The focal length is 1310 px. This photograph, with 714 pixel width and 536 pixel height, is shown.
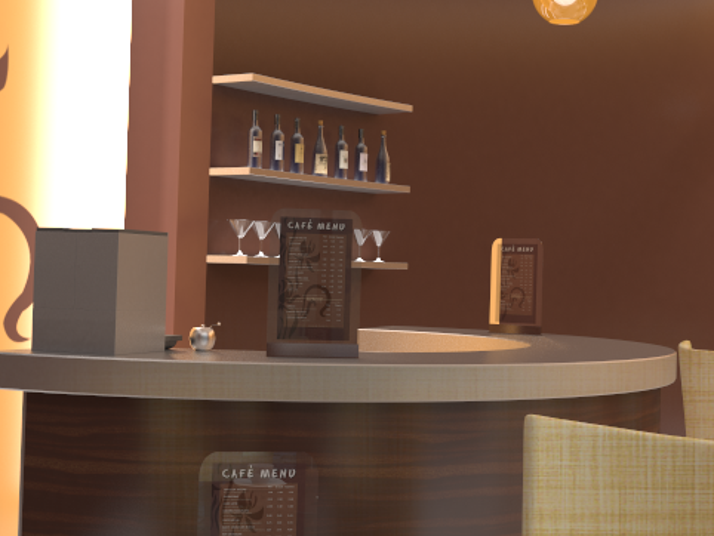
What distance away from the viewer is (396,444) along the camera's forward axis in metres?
3.53

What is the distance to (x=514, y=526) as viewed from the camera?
369 cm

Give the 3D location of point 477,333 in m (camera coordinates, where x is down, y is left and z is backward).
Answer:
(0.28, -0.51, -5.57)

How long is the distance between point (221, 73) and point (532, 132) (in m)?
2.47

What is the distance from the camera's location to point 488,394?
358 cm

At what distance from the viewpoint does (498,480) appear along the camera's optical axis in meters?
3.66

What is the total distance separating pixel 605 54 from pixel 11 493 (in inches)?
182

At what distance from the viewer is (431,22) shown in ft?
25.1

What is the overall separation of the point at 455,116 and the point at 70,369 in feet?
15.3

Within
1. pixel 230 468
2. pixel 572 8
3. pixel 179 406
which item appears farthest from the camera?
pixel 572 8

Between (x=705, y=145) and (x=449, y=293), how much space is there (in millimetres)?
2390

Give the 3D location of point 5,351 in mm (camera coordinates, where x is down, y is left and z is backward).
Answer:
(224, 942, -3595)

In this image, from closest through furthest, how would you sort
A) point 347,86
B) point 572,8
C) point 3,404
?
point 572,8 → point 3,404 → point 347,86

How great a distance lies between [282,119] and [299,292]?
3.25m

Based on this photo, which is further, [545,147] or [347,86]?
[545,147]

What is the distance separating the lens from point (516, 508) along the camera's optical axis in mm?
3692

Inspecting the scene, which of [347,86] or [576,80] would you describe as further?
[576,80]

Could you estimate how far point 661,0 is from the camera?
8.73m

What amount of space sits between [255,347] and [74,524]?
3.18 metres

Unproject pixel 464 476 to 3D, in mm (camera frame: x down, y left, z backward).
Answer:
(572, -296, -3605)

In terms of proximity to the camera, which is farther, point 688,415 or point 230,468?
point 688,415

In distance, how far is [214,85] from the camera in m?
6.41

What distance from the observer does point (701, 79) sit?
890 centimetres
